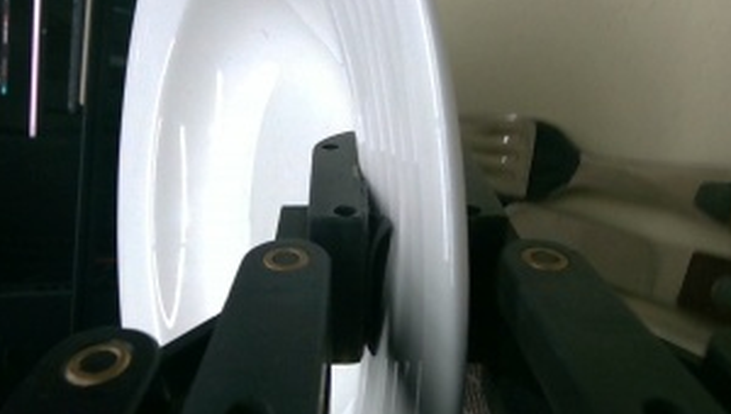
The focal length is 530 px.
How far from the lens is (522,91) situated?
168 mm

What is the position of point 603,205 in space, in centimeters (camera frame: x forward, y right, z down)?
(14.1, 6.3, 0.0)

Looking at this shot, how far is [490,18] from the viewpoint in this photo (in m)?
0.181

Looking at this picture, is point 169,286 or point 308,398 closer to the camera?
point 308,398

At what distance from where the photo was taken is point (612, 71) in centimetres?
14.1

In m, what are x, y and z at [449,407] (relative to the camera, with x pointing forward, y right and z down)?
(0.074, 0.012, 0.028)

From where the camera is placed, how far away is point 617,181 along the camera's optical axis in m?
0.137

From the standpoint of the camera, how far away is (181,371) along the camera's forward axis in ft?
0.225

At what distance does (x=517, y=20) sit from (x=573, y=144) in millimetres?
48

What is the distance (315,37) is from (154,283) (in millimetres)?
128

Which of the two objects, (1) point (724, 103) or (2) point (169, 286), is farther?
(2) point (169, 286)

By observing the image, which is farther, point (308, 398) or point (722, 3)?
point (722, 3)

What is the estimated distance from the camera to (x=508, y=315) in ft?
0.242

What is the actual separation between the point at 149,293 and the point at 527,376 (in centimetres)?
19.1

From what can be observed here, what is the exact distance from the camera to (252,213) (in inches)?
8.16

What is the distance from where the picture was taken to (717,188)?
115mm

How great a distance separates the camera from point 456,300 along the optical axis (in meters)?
0.073

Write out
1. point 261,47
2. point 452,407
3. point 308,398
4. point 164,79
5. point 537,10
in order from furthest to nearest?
point 164,79, point 261,47, point 537,10, point 452,407, point 308,398

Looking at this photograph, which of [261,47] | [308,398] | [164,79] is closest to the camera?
[308,398]

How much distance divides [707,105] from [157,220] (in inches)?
7.69

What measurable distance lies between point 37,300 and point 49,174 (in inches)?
22.56

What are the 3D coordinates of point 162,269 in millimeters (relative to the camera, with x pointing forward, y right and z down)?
(221, -86, 26)

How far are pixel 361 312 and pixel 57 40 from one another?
5.853ft
